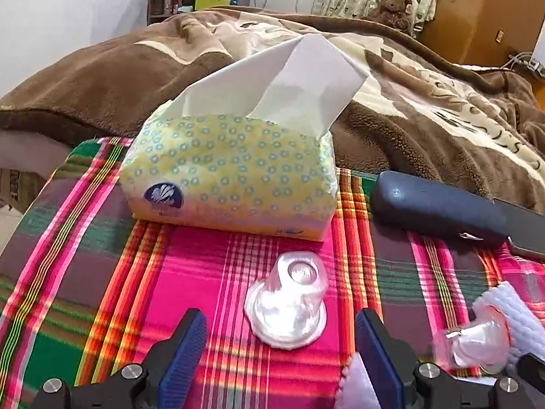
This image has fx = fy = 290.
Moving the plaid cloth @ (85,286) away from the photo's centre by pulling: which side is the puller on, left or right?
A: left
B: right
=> A
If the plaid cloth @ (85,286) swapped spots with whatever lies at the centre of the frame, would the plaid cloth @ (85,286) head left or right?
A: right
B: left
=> A
